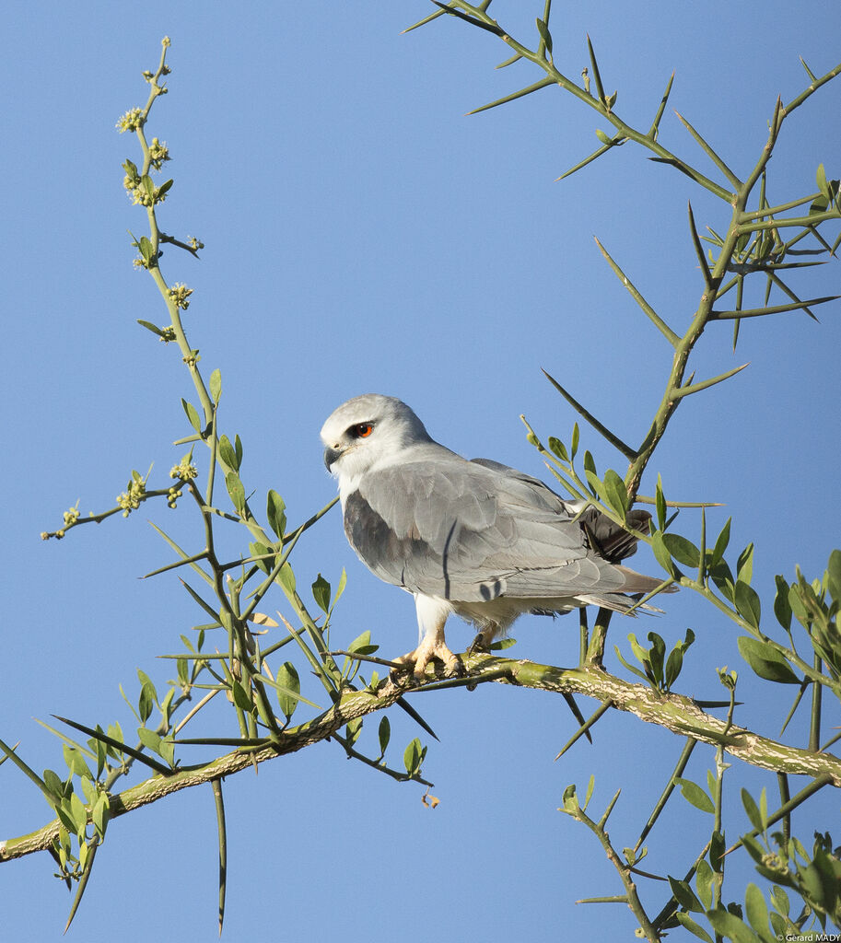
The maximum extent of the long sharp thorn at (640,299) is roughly 89 mm.
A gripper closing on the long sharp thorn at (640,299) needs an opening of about 5 mm.
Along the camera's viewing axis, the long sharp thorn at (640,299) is 948 mm out.
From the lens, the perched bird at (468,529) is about 1309 mm away.
